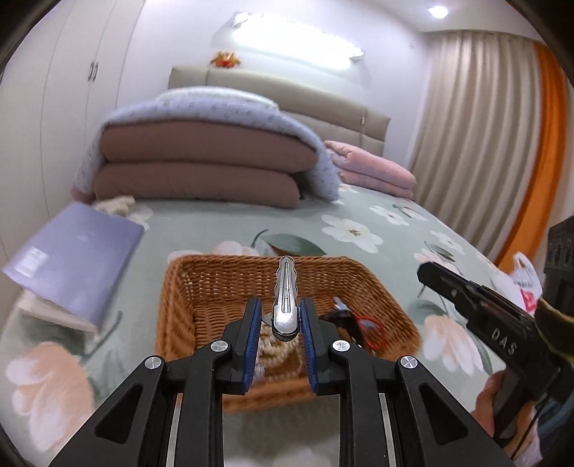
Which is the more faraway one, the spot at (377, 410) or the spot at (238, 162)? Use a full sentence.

Out of the spot at (377, 410) and the spot at (238, 162), the one further from the camera is the spot at (238, 162).

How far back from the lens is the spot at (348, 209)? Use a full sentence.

The picture puts the spot at (348, 209) at a depth of 800 millimeters.

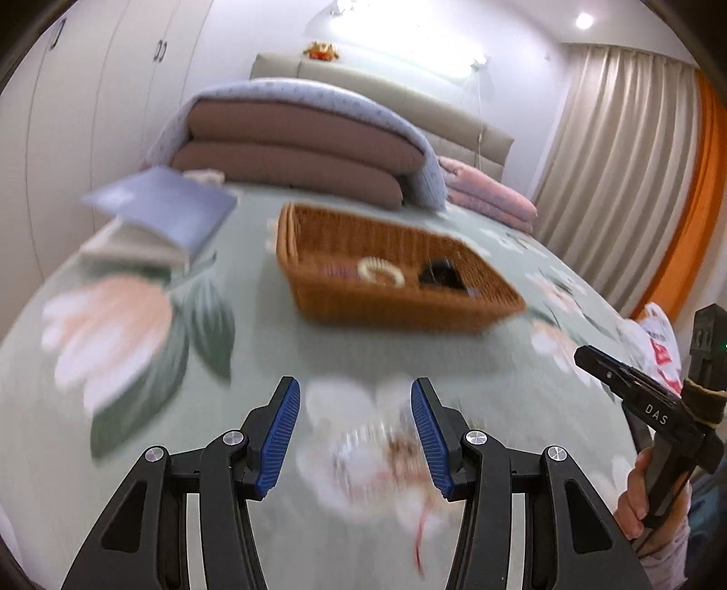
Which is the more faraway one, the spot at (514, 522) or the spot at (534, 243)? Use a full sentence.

Out of the spot at (514, 522) and the spot at (534, 243), the one further from the camera is the spot at (534, 243).

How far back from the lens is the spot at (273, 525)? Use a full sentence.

The picture puts the spot at (273, 525) at a depth of 117 millimeters.

